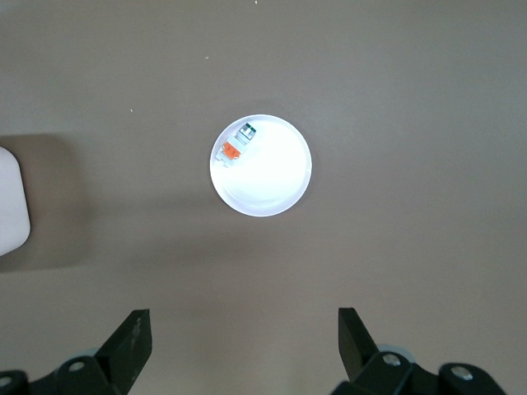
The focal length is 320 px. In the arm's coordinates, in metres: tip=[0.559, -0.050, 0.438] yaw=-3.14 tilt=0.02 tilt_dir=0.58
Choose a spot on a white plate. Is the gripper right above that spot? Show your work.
White plate: pixel (272, 184)
Spot straight below the gripper: (260, 201)
Error right in the picture ≈ 0.021 m
Error up in the picture ≈ 0.031 m
Picture right, in the arm's axes = (cos(yaw), sin(yaw)) = (cos(-3.14), sin(-3.14)) = (-1.000, -0.002)
Picture up, in the arm's axes = (-sin(yaw), cos(yaw)) = (0.002, -1.000)
Move = error right · picture right + error up · picture up = 0.021 · (-1.000, -0.002) + 0.031 · (0.002, -1.000) = (-0.021, -0.031) m
Goal = tip + move = (0.559, -0.050) + (-0.021, -0.031) = (0.538, -0.081) m
Length of the move = √((-0.021)² + (-0.031)²) = 0.037 m
Lined up (within 0.02 m)? 0.037 ≥ 0.02, so no
